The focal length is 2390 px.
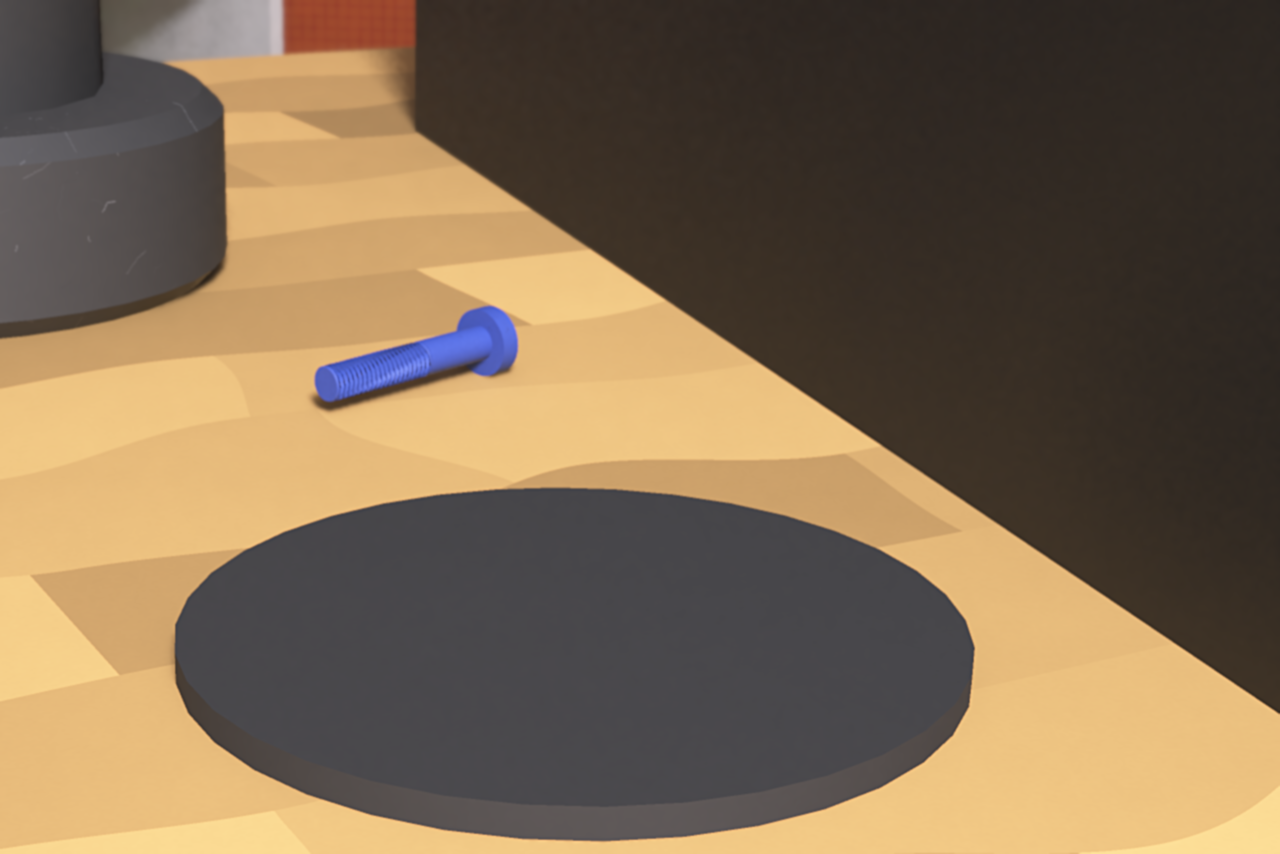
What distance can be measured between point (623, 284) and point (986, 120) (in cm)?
13.7

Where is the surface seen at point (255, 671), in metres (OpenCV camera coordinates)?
(-0.044, 0.028, 0.275)

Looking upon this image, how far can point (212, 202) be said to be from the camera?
0.442 m

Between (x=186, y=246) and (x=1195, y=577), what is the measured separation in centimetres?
21.0

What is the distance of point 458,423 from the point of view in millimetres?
376

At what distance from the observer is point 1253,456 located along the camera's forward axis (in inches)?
11.14

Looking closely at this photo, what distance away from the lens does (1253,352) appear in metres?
0.281

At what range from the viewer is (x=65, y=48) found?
0.428 m

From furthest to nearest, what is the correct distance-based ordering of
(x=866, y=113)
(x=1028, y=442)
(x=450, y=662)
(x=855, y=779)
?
(x=866, y=113) → (x=1028, y=442) → (x=450, y=662) → (x=855, y=779)

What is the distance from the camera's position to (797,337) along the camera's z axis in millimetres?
397

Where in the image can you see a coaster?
(573, 663)

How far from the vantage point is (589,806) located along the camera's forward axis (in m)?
0.246

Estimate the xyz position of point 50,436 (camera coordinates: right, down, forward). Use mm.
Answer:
(-90, 1, 364)

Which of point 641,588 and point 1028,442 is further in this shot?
point 1028,442

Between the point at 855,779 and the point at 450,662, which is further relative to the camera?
the point at 450,662

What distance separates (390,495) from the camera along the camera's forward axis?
1.129ft

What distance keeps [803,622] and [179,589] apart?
0.081 m
